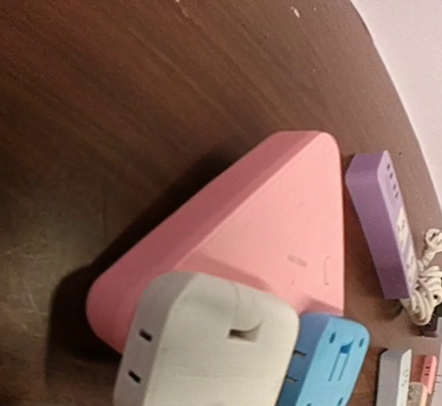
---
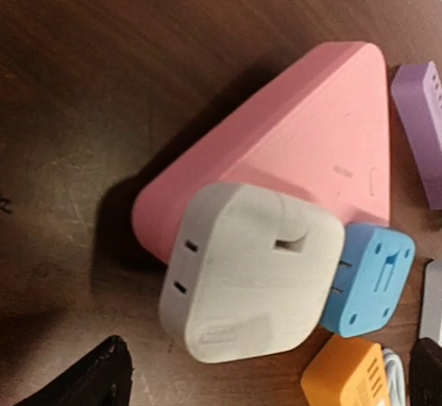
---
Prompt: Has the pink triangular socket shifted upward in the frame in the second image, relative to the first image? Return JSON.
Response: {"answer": "yes"}

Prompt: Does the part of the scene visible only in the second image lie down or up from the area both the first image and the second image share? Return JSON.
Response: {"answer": "down"}

